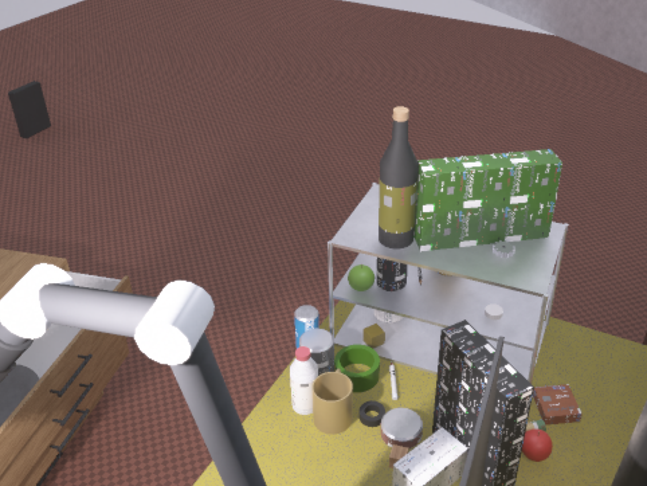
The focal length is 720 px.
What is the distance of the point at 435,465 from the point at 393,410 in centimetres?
18.3

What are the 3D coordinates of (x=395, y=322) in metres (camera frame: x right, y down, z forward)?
(0.177, 0.195, 1.736)

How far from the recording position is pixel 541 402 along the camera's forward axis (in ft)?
4.898

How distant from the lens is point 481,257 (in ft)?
4.806

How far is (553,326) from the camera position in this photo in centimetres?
171.5

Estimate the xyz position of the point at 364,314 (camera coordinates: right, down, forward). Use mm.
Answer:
(103, 177, 1763)

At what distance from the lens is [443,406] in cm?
139.1

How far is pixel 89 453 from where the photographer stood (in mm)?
2372

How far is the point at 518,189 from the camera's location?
1.429m

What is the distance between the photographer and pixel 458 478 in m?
1.380

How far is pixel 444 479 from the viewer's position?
1.341m

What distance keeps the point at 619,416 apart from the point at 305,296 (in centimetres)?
164.3

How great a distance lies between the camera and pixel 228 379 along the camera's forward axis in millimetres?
2605

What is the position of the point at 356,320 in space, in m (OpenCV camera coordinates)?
(0.083, 0.189, 1.749)

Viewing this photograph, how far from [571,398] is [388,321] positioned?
1.497 ft
